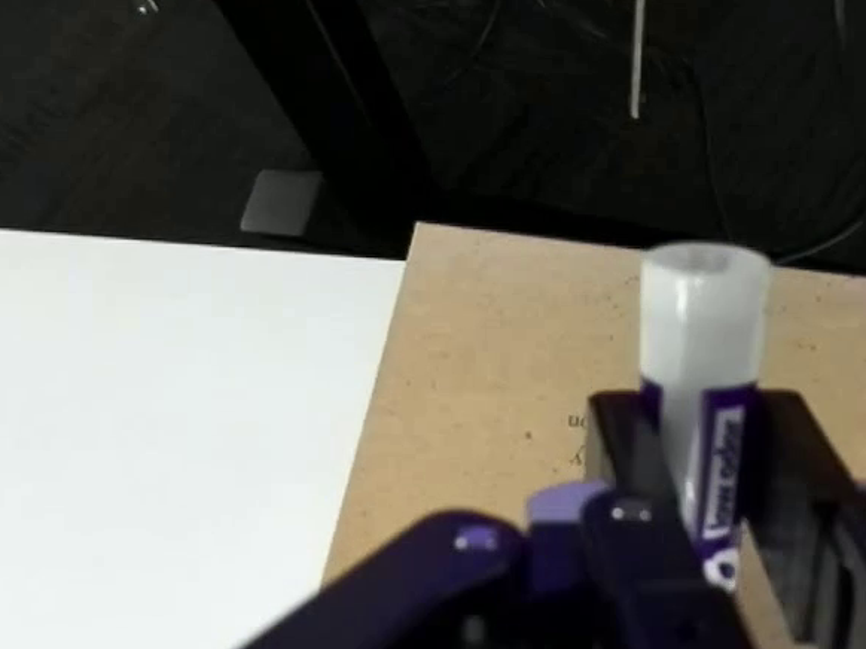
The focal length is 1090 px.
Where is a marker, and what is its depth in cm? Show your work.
Pixel: (706, 280)
Opposite edges: (642, 408), (747, 419)
Apparent span = √((747 − 642)² + (419 − 408)²) = 106 px
True span ≈ 1.6 cm
Distance from the camera = focal length × true span ÷ apparent span = 1090 × 1.6 ÷ 106 = 16.5 cm
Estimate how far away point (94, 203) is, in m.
1.261
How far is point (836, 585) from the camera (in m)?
0.126
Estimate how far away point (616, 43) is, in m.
1.207
